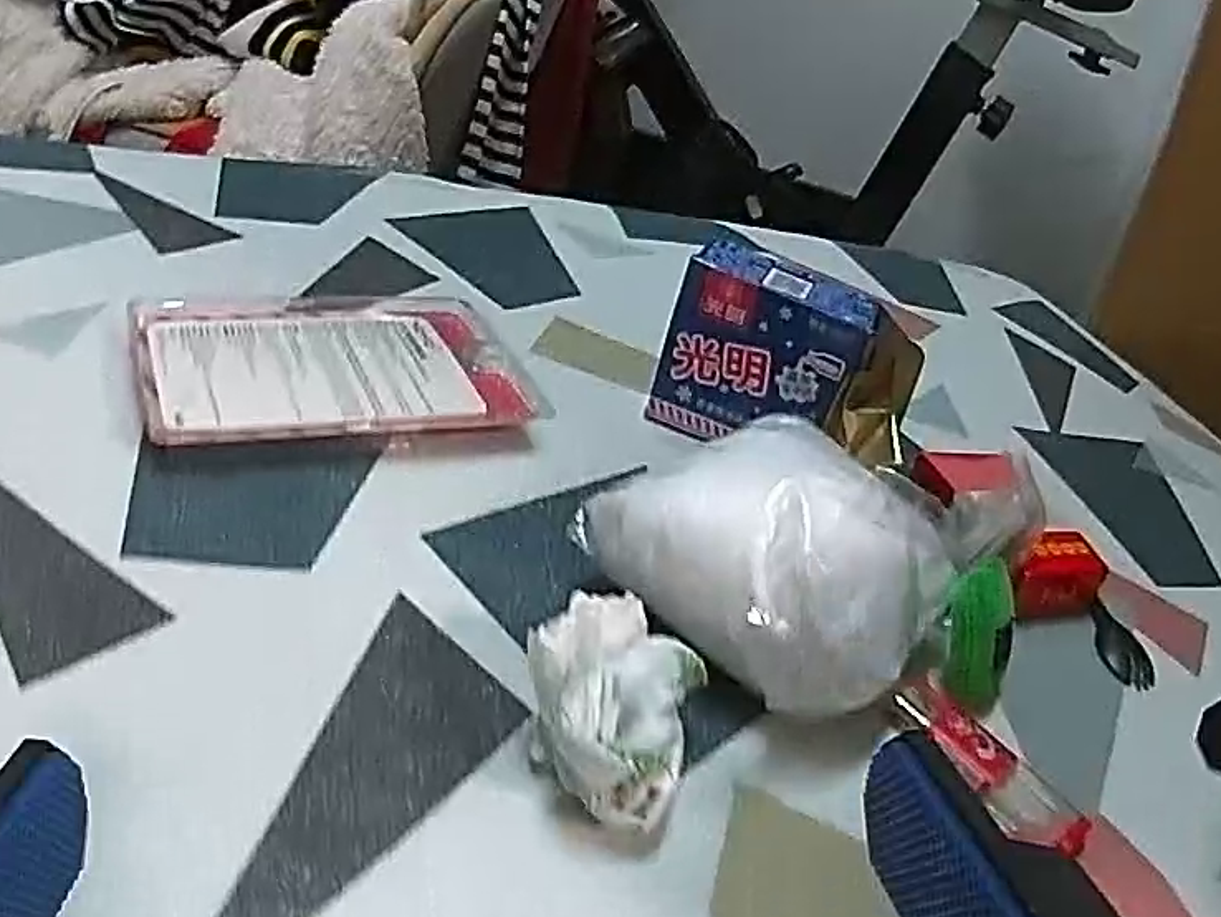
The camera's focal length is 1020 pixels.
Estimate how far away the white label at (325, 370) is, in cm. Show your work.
True size ≈ 13.1 cm
Opposite edges: (153, 376), (463, 366)
Size in pixels = sqrt((463 - 153)^2 + (376 - 366)^2) = 310 px
Depth = focal length * true size / size in pixels = 1020 * 13.1 / 310 = 43.1 cm
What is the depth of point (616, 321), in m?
0.541
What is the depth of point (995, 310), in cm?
69.2
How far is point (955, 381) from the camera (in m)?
0.561
